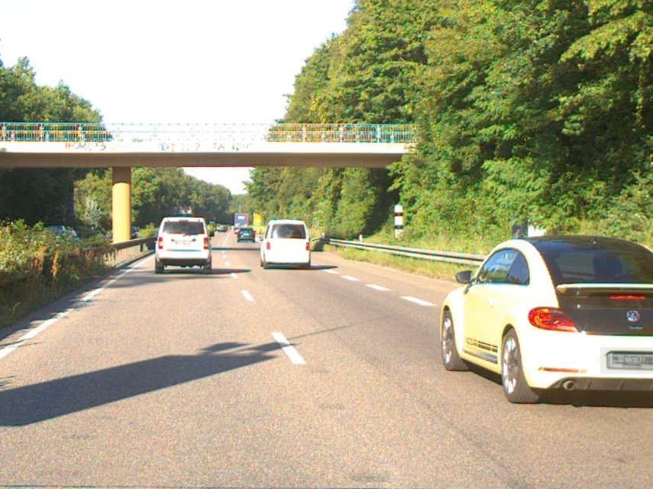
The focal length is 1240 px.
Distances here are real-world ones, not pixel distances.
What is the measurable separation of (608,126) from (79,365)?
26244 mm

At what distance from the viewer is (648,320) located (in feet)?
32.8

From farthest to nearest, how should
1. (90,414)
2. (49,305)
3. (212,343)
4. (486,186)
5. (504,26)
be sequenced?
(486,186) > (504,26) > (49,305) > (212,343) > (90,414)

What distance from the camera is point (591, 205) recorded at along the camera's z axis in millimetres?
38746

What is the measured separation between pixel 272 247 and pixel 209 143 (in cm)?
2520

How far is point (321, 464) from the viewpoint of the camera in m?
8.06

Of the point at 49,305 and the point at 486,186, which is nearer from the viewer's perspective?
the point at 49,305

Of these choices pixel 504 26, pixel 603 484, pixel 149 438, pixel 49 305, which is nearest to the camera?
pixel 603 484

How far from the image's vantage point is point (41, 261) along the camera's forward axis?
76.8 ft

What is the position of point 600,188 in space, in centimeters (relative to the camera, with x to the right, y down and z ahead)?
(802, -159, 3756)

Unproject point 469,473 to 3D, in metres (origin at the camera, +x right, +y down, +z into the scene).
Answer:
(0.89, 1.37, 7.93)

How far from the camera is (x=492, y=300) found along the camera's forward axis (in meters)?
12.8

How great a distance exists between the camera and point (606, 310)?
10132 millimetres

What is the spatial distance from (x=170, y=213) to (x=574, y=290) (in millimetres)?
29214

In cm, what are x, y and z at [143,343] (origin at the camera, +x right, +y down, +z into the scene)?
(-236, 123, 1590)

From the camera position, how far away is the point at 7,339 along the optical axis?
16.1 meters

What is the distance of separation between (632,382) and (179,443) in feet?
11.9

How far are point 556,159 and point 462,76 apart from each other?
24.9 ft

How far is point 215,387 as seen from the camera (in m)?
11.7

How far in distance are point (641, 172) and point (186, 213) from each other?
13667mm

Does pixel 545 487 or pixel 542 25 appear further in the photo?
pixel 542 25

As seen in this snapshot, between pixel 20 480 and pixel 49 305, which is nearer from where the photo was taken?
pixel 20 480

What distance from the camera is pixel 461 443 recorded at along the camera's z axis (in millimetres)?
9032
